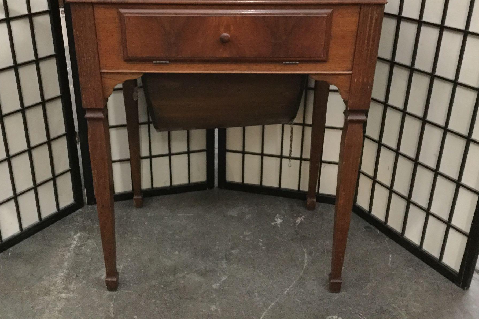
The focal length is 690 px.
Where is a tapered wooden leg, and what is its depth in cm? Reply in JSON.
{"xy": [103, 188], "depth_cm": 135.0}
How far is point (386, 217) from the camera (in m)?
1.61
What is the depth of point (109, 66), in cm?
125.3
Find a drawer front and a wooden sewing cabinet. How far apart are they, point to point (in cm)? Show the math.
Drawer front: at (225, 34), depth: about 121.3 cm
Wooden sewing cabinet: at (226, 55), depth: about 123.3 cm
Gap across the image: about 3.6 cm
Depth gap = 123.3 - 121.3 = 2.0 cm
Total distance = sqrt(gap across the image^2 + depth gap^2) = sqrt(3.6^2 + 2.0^2) = 4.1 cm
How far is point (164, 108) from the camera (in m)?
1.50
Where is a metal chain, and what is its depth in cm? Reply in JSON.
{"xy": [290, 147], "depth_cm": 171.4}
